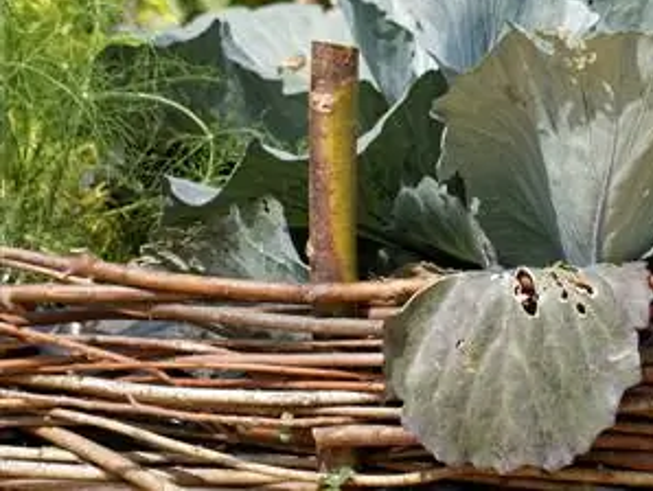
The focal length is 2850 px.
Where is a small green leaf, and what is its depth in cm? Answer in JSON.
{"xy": [518, 362], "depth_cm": 234.9}
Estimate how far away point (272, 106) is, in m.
2.781
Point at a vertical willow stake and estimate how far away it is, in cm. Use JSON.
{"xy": [331, 191], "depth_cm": 243.5}
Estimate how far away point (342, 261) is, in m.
2.432
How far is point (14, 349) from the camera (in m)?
2.517
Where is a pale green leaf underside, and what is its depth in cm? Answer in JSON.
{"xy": [579, 143], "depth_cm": 244.8}
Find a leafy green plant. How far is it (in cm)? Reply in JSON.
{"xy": [590, 90], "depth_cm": 241.2}
